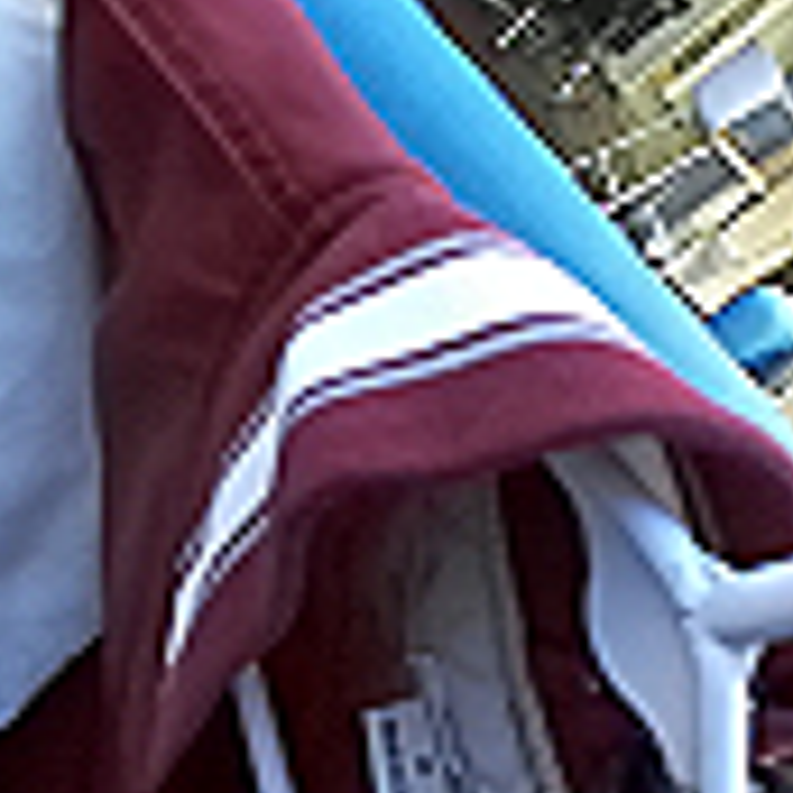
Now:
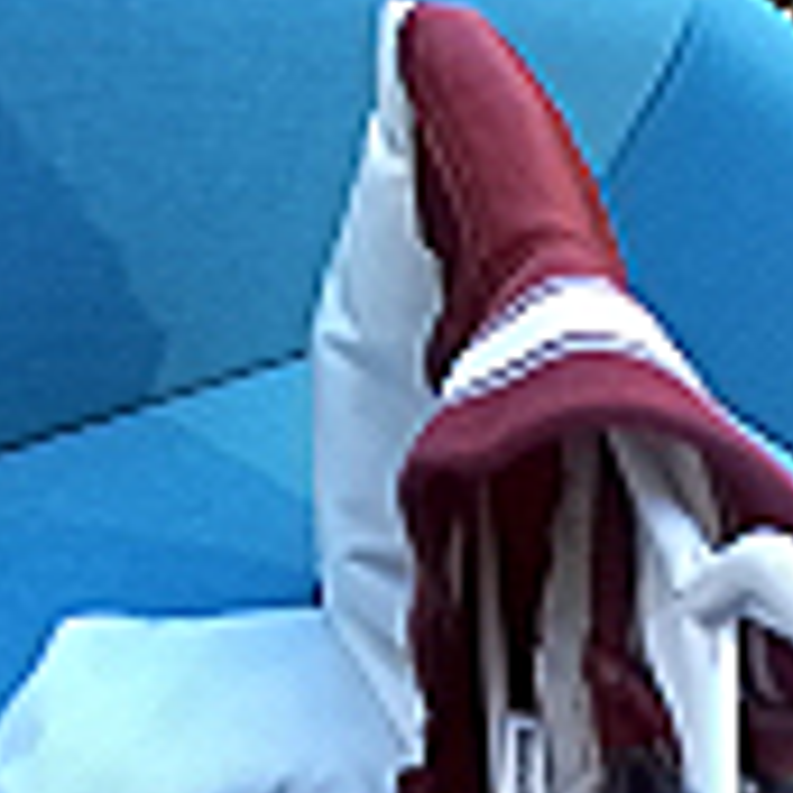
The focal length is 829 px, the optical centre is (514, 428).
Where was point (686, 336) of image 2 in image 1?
hidden
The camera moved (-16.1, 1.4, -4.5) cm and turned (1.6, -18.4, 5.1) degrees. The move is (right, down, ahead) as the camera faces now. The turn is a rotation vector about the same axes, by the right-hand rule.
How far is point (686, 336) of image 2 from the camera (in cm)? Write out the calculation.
In image 1: hidden, so can't triangulate
Estimated depth ≈ 96.0 cm
